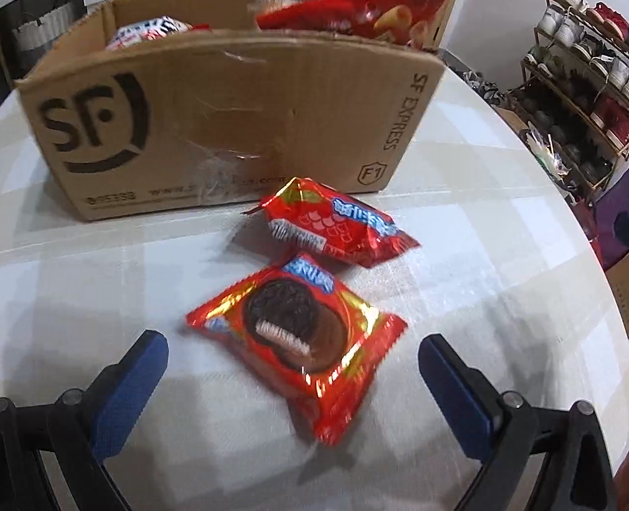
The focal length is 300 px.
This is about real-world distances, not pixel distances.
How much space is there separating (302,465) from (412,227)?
0.156 m

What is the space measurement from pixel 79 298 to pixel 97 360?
3.6 cm

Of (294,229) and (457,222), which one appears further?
(457,222)

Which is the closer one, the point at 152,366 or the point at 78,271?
the point at 152,366

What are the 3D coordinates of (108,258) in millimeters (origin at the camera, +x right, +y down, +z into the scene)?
(-114, 3, 138)

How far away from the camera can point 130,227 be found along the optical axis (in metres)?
0.149

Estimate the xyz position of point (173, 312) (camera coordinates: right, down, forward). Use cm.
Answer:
(-6.9, 2.9, 13.5)

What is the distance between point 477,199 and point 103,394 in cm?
27.2

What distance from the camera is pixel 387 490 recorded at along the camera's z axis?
0.360ft

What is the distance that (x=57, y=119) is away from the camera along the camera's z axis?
8.3 centimetres

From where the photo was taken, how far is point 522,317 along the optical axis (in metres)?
0.176

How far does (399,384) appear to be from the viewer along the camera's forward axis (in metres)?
0.138

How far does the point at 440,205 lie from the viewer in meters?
0.210

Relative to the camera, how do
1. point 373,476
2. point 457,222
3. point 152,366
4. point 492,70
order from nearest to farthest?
1. point 152,366
2. point 373,476
3. point 457,222
4. point 492,70

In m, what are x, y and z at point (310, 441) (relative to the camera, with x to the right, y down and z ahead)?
(-0.001, 0.085, 0.117)

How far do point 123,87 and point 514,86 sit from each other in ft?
7.582

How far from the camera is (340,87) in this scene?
12.0 cm

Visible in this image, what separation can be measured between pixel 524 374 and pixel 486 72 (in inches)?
95.21

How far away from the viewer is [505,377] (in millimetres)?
152

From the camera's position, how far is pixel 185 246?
15.1 centimetres

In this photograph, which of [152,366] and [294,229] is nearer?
[152,366]

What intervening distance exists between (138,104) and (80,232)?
9.5 centimetres

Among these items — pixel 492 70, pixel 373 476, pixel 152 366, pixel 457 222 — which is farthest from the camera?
pixel 492 70
